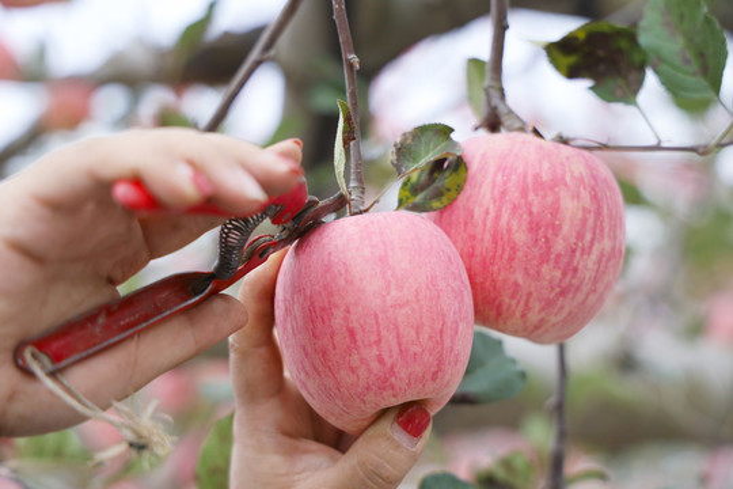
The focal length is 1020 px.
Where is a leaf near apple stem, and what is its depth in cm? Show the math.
Pixel: (342, 144)
Edge pixels: (345, 102), (349, 207)
Size in pixels = √((349 - 345)² + (207 - 102)²) = 105 px
Real size ≈ 4.5 cm
Distance = focal length · real size / size in pixels = 1020 · 4.5 / 105 = 43.7 cm
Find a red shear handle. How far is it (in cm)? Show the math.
Pixel: (117, 321)
Edge pixels: (16, 363), (212, 277)
Size in pixels = √((212 - 16)² + (363 - 277)²) = 214 px
Real size ≈ 8.6 cm
Distance = focal length · real size / size in pixels = 1020 · 8.6 / 214 = 41.0 cm
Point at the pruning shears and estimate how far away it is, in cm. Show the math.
Pixel: (178, 284)
Edge pixels: (18, 366), (341, 194)
Size in pixels = √((341 - 18)² + (366 - 194)²) = 366 px
Real size ≈ 14.8 cm
Distance = focal length · real size / size in pixels = 1020 · 14.8 / 366 = 41.2 cm
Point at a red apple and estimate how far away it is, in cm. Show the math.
Pixel: (373, 315)
Edge pixels: (352, 432), (395, 212)
Size in pixels = √((395 - 352)² + (432 - 212)²) = 224 px
Real size ≈ 9.3 cm
Distance = focal length · real size / size in pixels = 1020 · 9.3 / 224 = 42.3 cm
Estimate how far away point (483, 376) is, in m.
0.57
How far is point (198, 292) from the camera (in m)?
0.43
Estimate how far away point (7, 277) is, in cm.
37.8
